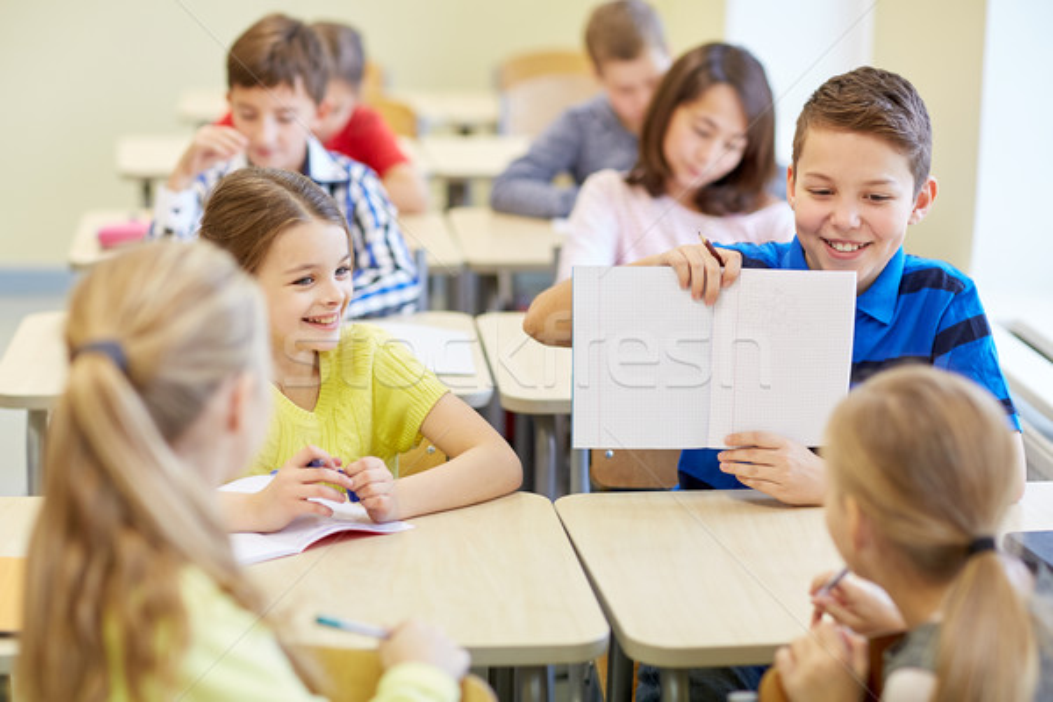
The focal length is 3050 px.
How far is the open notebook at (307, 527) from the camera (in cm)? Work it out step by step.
Edges: (238, 561), (411, 525)
Real span ≈ 18.5 cm
Span in the image = √((411 - 238)² + (561 - 525)²) = 177 px
Distance from the camera = focal length × real span / span in the image = 3050 × 18.5 / 177 = 318.8 cm
